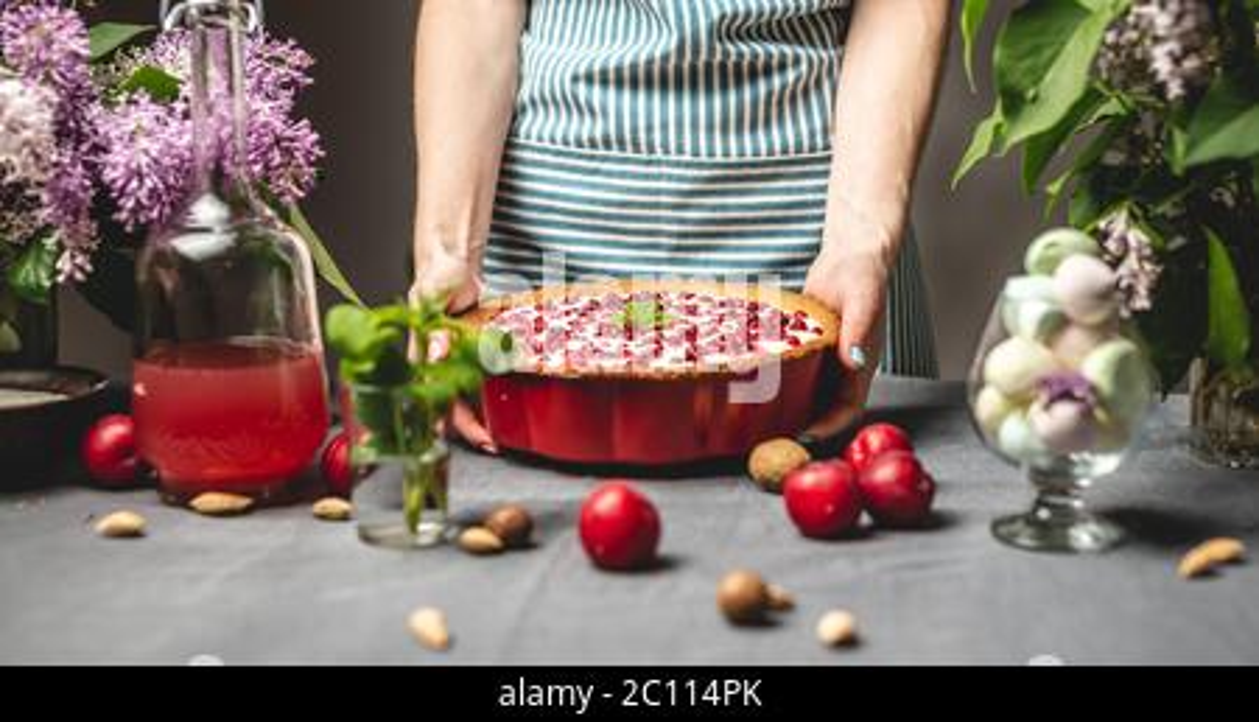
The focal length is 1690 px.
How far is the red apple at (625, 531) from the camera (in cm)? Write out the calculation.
Opposite edges: (619, 481), (619, 571)
True size ≈ 5.8 cm
Size in the image = 571 - 481 = 90 px
Distance = focal length * true size / size in the image = 1690 * 5.8 / 90 = 108.9 cm
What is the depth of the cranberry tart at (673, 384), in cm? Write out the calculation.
Opposite edges: (464, 317), (836, 317)
True size ≈ 28.9 cm
Size in the image = 836 - 464 = 372 px
Distance = focal length * true size / size in the image = 1690 * 28.9 / 372 = 131.3 cm
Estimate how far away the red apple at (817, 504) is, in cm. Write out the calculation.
Opposite edges: (782, 499), (861, 499)
True size ≈ 5.5 cm
Size in the image = 861 - 782 = 79 px
Distance = focal length * true size / size in the image = 1690 * 5.5 / 79 = 117.7 cm
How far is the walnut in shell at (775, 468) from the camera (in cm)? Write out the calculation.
Opposite edges: (754, 483), (797, 441)
True size ≈ 4.5 cm
Size in the image = sqrt((797 - 754)^2 + (483 - 441)^2) = 60 px
Distance = focal length * true size / size in the image = 1690 * 4.5 / 60 = 126.8 cm
